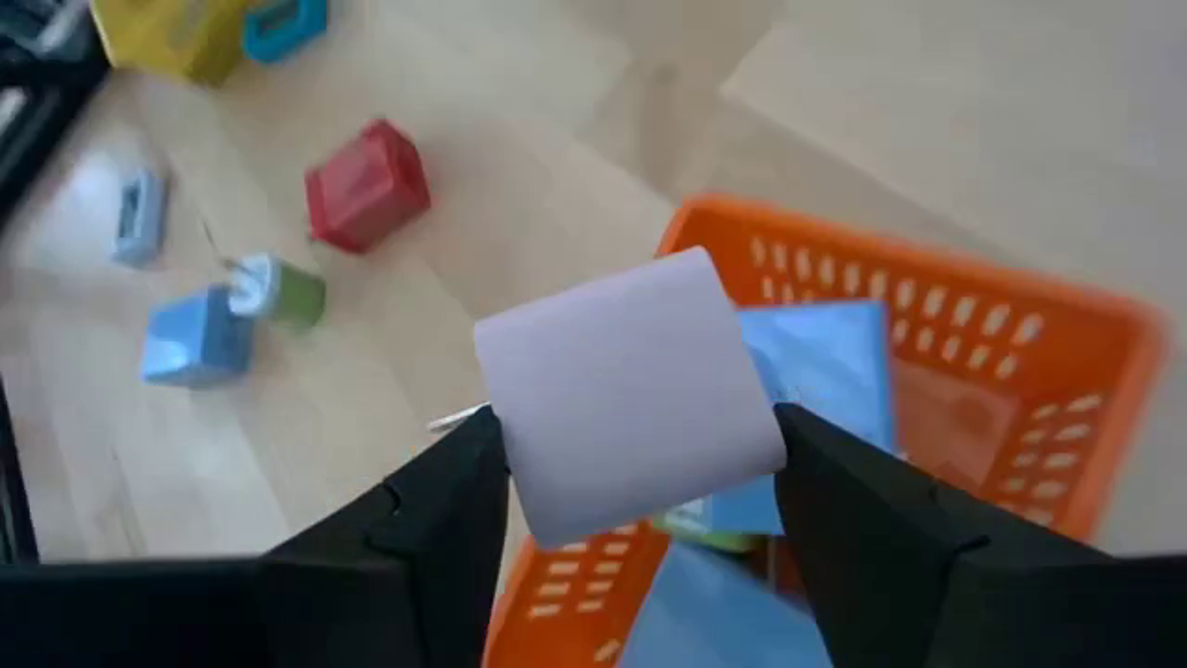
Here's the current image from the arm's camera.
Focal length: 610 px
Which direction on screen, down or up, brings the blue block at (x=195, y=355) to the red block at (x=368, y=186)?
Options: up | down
up
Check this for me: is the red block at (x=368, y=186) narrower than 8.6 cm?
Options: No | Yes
Yes
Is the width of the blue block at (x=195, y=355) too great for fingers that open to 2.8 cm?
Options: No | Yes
Yes
